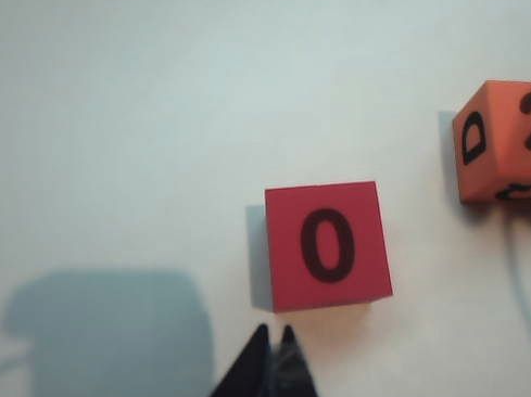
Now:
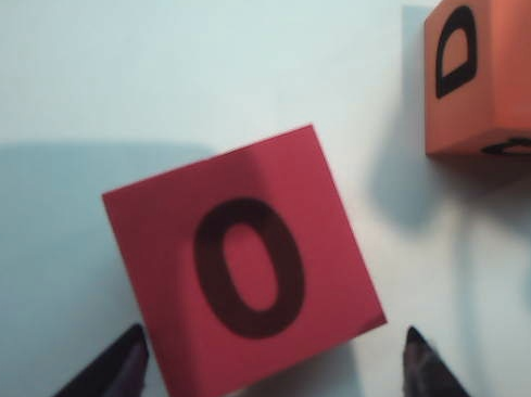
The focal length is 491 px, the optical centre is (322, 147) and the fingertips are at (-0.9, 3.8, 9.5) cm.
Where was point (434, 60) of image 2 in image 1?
[461, 142]
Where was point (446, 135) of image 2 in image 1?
[471, 186]
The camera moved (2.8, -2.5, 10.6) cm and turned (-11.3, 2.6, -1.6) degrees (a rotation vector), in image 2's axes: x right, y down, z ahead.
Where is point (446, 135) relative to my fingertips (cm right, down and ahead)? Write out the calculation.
Match in image 1: (471, 186)
Lens distortion: small
Without the rotation = (471, 186) rotated by (11.3, -2.6, 1.6) degrees = (448, 93)
Disparity in y = 93 - 135 = -42 px
Pixels from centre = 93 - 147 = -54 px
Depth = (focal length * move down - pixels from centre * move ahead) / disparity = (491 * (-2.5) - (-54) * 10.6) / (-42) = (-1227.5 - (-572.4)) / (-42) = -655.1 / (-42) = 15.6 cm
Right of the camera = (x - centre x) * depth / focal length = (446 - 322) * 15.6 / 491 = 3.9 cm
Down from the camera = (y - centre y) * depth / focal length = (135 - 147) * 15.6 / 491 = -0.4 cm
From the fingertips = (right, down, depth) - fingertips = (3.9, -0.4, 15.6) - (-0.9, 3.8, 9.5) = (4.8, -4.2, 6.1) cm
Would closing now pinch that exact spot? no
